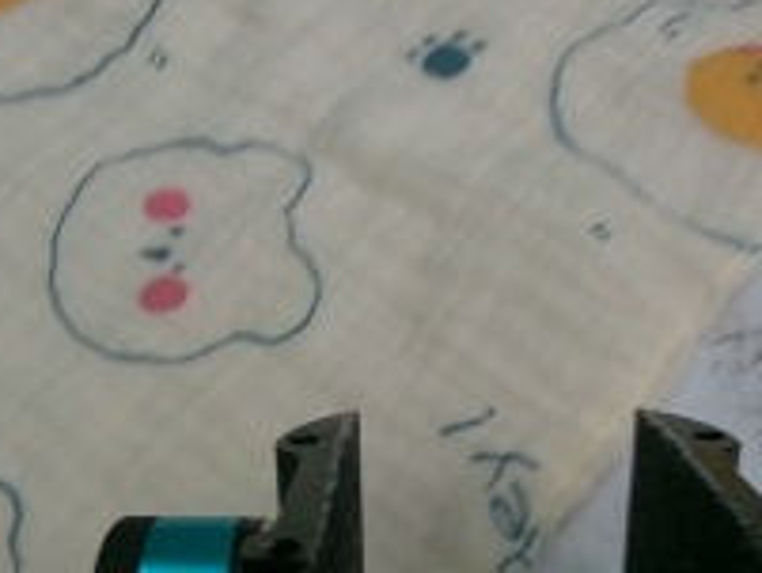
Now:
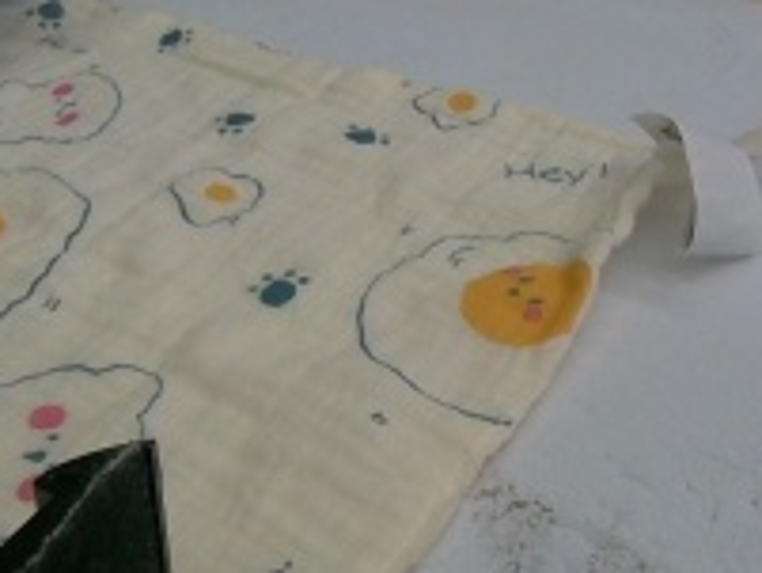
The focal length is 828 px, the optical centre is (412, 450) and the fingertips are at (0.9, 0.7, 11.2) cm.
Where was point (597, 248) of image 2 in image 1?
out of view
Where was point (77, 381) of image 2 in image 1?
[202, 161]
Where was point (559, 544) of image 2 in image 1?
out of view
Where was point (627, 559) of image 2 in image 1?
out of view
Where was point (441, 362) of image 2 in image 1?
[665, 163]
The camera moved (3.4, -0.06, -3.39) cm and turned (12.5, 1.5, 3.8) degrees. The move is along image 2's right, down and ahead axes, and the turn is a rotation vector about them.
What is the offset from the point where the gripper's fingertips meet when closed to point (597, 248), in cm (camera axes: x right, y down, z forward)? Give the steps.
In image 1: out of view, so can't triangulate
Estimated depth ≈ 22.2 cm
Right of the camera = (x − centre x) × depth ÷ focal length = (597 − 412) × 22.2 ÷ 828 = 5.0 cm
Down from the camera = (y − centre y) × depth ÷ focal length = (248 − 450) × 22.2 ÷ 828 = -5.4 cm
From the fingertips = (right, down, depth) − fingertips = (5.0, -5.4, 22.2) − (0.9, 0.7, 11.2) = (4.1, -6.1, 11.0) cm
Is that point where the fingertips would close? no
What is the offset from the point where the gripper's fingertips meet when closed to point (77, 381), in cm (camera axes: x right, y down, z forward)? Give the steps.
In image 1: (202, 161)
Lens distortion: small
With the camera's turn undone = (202, 161) rotated by (-12.5, -1.5, -3.8) degrees = (177, 365)
Disparity in x = 177 − 77 = 100 px
Pixels from centre = 177 − 412 = -235 px
Depth = (focal length × move right − pixels from centre × move ahead) ÷ disparity = (828 × 3.4 − (-235) × (-3.39)) ÷ 100 = (2815.2 − 796.65) ÷ 100 = 2018.55 ÷ 100 = 20.2 cm
Right of the camera = (x − centre x) × depth ÷ focal length = (77 − 412) × 20.2 ÷ 828 = -8.2 cm
Down from the camera = (y − centre y) × depth ÷ focal length = (381 − 450) × 20.2 ÷ 828 = -1.7 cm
From the fingertips = (right, down, depth) − fingertips = (-8.2, -1.7, 20.2) − (0.9, 0.7, 11.2) = (-9.1, -2.4, 9.0) cm
Is that point where the fingertips would close? no
